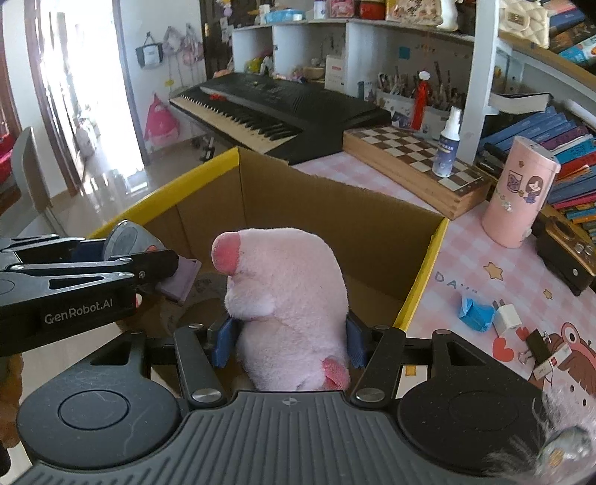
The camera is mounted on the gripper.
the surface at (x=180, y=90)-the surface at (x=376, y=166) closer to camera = the surface at (x=376, y=166)
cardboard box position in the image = (x=335, y=220)
